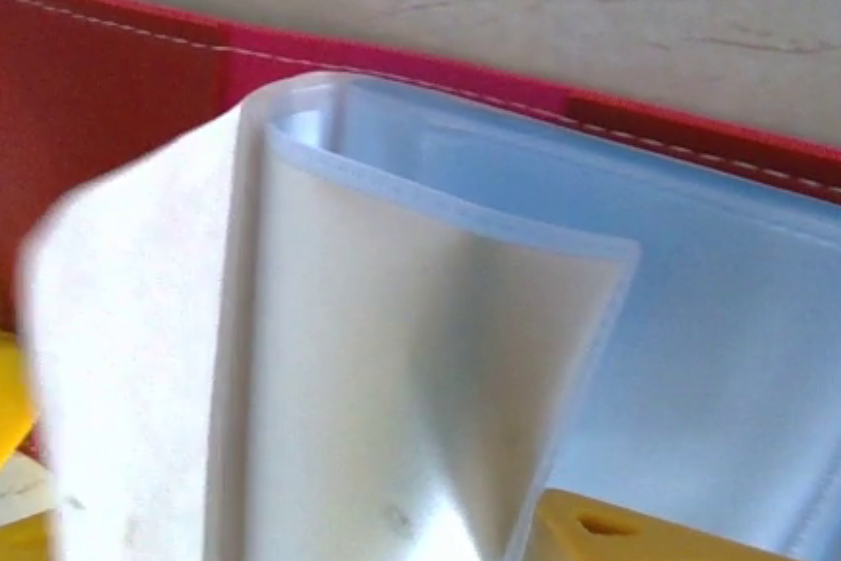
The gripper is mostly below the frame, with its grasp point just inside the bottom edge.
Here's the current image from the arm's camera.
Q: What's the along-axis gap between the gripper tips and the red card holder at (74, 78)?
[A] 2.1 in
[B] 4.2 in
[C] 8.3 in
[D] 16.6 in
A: A
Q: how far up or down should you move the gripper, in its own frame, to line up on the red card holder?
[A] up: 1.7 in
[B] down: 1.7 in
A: A
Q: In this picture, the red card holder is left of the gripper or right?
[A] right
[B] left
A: B
